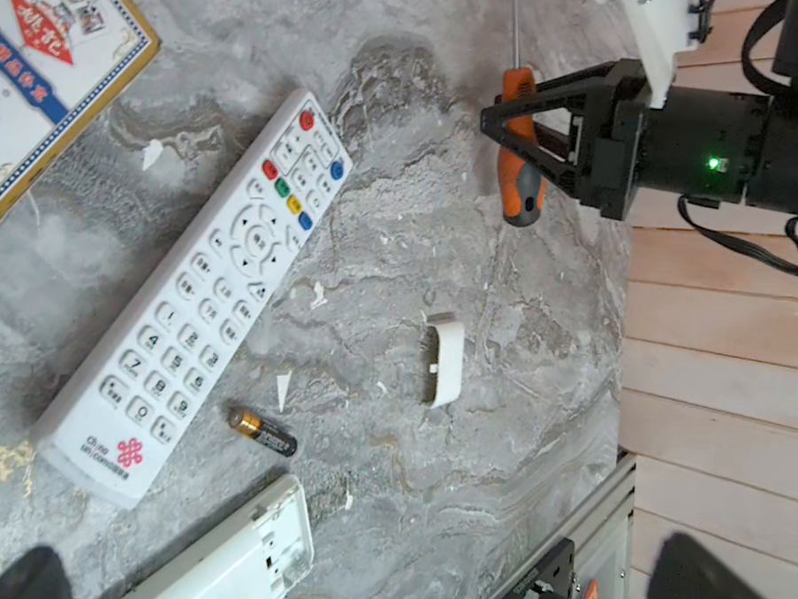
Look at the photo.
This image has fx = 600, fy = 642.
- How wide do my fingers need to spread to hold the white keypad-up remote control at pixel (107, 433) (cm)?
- ~4.9 centimeters.
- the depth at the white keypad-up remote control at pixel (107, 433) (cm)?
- ~22.0 centimeters.
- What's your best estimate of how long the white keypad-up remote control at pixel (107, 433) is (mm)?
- ~178 millimeters.
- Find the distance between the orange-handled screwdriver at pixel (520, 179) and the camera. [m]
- ~0.423 meters.
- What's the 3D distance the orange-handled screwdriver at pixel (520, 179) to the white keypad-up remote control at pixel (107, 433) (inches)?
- ~12.2 inches.
